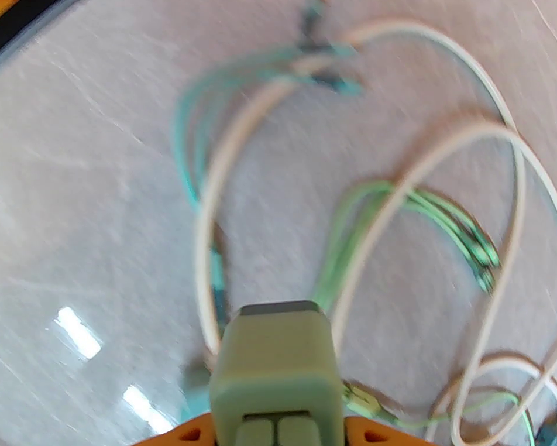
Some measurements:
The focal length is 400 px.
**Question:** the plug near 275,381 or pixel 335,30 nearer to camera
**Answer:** The plug near 275,381 is closer to the camera.

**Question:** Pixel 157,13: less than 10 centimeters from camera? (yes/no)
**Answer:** no

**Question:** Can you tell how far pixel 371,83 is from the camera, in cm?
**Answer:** Estimated at 22.8 centimeters.

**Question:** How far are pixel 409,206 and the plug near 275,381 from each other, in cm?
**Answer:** Around 18.4 centimeters.

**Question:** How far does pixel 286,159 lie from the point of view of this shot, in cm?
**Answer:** Approximately 22.1 centimeters.

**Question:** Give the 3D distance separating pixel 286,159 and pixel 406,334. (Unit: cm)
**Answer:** Best guess: 13.2 centimeters.

